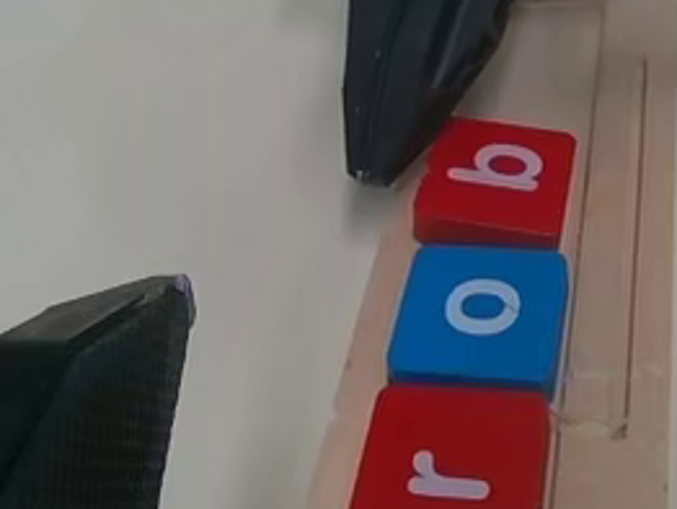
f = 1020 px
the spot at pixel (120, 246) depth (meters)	0.24
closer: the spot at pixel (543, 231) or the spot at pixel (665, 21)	spot at pixel (543, 231)
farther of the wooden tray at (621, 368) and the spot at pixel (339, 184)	spot at pixel (339, 184)
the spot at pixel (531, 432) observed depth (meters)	0.18
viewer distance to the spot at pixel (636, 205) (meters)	0.22
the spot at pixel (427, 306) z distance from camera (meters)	0.20
